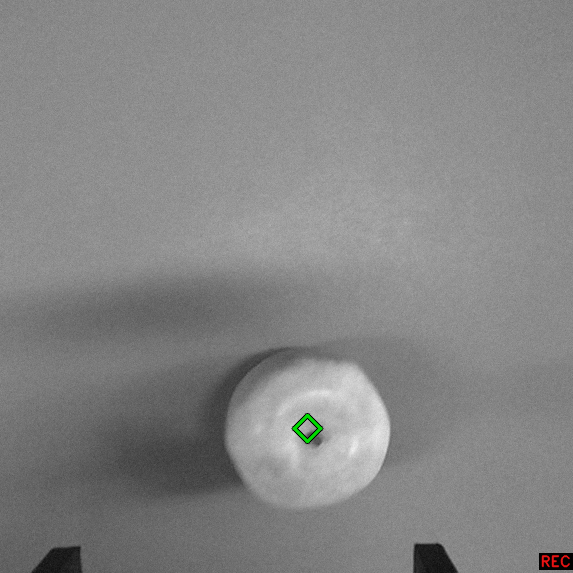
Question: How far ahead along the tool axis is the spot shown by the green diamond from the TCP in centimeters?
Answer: approx. 11 cm

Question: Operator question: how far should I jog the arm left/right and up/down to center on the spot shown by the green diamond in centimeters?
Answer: right by 2 cm / up by 1 cm

